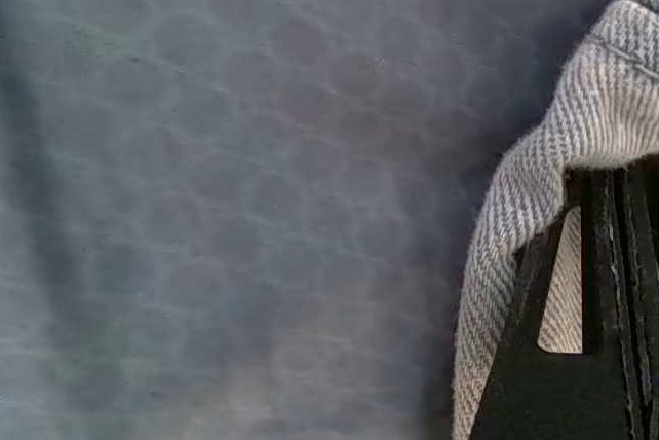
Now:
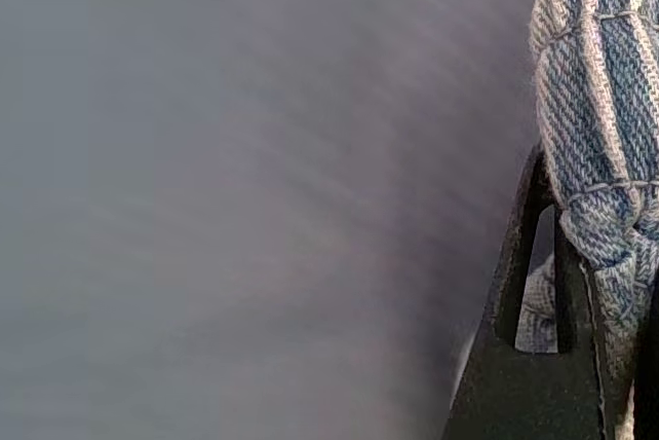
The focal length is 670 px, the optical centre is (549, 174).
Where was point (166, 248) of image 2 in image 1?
out of view
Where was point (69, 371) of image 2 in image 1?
out of view
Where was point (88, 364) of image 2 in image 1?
out of view
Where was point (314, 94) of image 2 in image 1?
out of view
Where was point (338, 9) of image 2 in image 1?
out of view
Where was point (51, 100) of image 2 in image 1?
out of view
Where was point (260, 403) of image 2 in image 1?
out of view
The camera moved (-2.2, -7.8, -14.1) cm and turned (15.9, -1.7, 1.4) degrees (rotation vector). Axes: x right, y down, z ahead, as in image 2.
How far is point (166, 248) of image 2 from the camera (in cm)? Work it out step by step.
Match in image 1: out of view, so can't triangulate
Depth by eye ≈ 18.5 cm
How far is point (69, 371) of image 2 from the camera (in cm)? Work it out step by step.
Match in image 1: out of view, so can't triangulate
Depth by eye ≈ 18.1 cm
